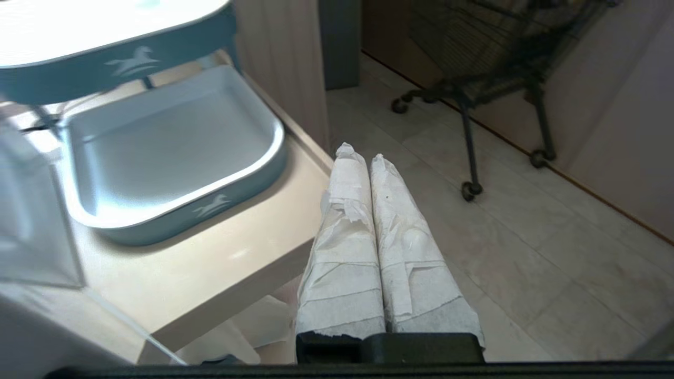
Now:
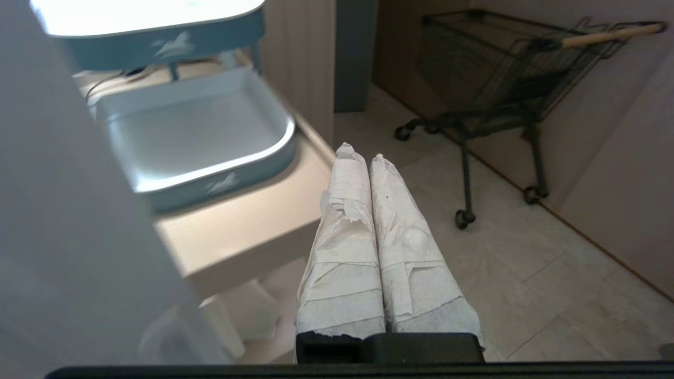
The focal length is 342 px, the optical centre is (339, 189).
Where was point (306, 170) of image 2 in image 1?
[301, 176]
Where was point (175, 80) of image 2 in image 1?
[150, 88]
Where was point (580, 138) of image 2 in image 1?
[587, 95]
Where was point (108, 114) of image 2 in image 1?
[81, 136]
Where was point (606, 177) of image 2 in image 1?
[617, 134]
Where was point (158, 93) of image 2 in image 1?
[133, 105]
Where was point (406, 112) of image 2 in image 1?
[402, 82]
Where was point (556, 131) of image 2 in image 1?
[561, 89]
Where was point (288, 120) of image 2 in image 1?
[276, 123]
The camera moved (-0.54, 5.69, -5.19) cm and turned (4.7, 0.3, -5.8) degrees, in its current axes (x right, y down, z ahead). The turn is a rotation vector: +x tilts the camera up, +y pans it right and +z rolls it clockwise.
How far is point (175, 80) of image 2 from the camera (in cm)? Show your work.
Match in image 1: (150, 88)
Lens distortion: small
Corrected for the turn = (150, 88) rotated by (-4.7, -0.3, 5.8) degrees = (162, 99)
Shift in y = 99 − 80 = 19 px
Pixels from centre = 99 − 189 = -90 px
Depth = (focal length × move down − pixels from centre × move ahead) / shift = (342 × 5.69 − (-90) × (-5.19)) / 19 = (1945.98 − 467.1) / 19 = 1478.88 / 19 = 77.8 cm
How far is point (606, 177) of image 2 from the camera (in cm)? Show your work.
Match in image 1: (617, 134)
Lens distortion: small
Corrected for the turn = (617, 134) rotated by (-4.7, -0.3, 5.8) degrees = (615, 190)
Shift in y = 190 − 177 = 13 px
Pixels from centre = 190 − 189 = 1 px
Depth = (focal length × move down − pixels from centre × move ahead) / shift = (342 × 5.69 − 1 × (-5.19)) / 13 = (1945.98 − (-5.19)) / 13 = 1951.17 / 13 = 150.1 cm
